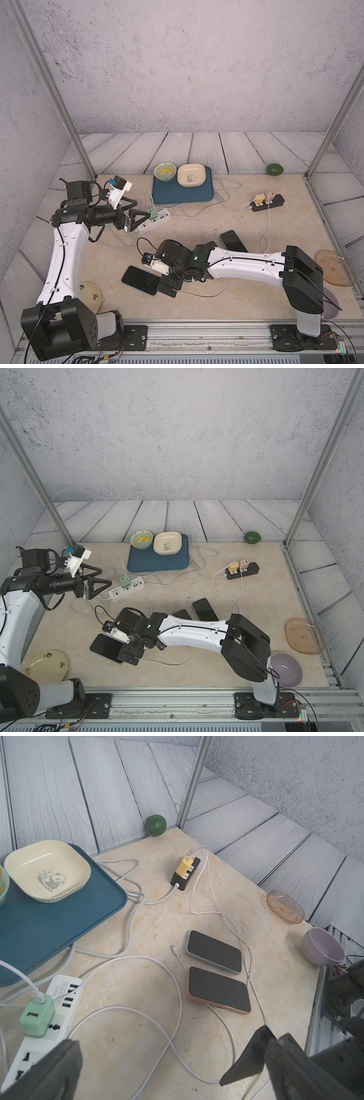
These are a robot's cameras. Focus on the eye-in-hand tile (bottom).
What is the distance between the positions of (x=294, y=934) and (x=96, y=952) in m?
0.590

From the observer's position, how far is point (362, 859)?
0.675 meters

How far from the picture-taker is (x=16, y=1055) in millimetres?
259

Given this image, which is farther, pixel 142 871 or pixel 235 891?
pixel 235 891

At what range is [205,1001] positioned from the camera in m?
0.403

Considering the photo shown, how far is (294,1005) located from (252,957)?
0.135 metres

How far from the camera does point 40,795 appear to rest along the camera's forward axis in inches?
16.09

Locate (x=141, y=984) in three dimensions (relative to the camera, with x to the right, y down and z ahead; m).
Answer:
(-0.080, 0.123, 0.389)

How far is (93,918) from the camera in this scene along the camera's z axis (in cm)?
42.0

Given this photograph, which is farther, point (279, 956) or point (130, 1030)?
point (279, 956)

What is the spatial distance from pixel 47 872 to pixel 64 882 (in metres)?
0.044

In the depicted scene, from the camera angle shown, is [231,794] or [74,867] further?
[231,794]

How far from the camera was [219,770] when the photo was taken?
0.760 metres

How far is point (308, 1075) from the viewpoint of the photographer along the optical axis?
2.68 inches

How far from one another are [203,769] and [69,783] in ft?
1.698

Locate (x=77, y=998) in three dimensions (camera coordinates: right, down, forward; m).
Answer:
(-0.168, 0.122, 0.309)

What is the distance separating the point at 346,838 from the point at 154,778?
0.610 metres

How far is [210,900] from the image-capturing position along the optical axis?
623 mm

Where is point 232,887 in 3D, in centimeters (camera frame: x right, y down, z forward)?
(16.9, -9.4, 70.9)

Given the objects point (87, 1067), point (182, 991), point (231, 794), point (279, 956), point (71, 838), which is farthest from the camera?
point (231, 794)

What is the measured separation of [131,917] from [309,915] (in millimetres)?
700

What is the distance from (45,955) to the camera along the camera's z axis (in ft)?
1.136

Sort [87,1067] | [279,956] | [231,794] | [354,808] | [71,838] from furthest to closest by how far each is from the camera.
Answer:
[231,794]
[354,808]
[279,956]
[71,838]
[87,1067]
